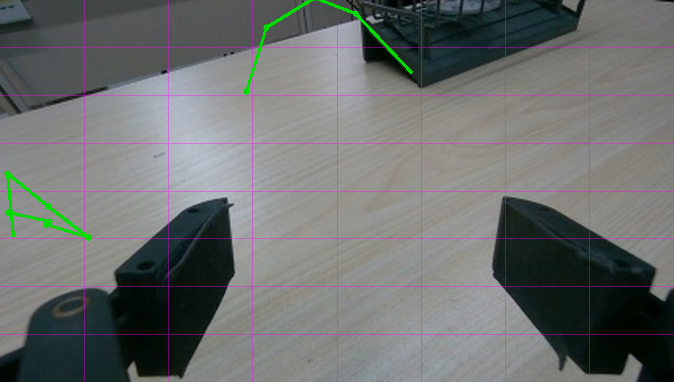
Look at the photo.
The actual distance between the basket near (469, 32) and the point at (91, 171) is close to thirty-eight centimetres.
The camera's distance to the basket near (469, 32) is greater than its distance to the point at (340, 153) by ten centimetres.
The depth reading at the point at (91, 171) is twenty-seven centimetres.
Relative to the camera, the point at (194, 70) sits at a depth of forty-four centimetres.
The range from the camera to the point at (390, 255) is eighteen centimetres.
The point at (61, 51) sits one hundred twenty-four centimetres from the camera.
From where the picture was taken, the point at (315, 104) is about thirty-three centimetres away.
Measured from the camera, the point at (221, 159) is twenty-seven centimetres away.
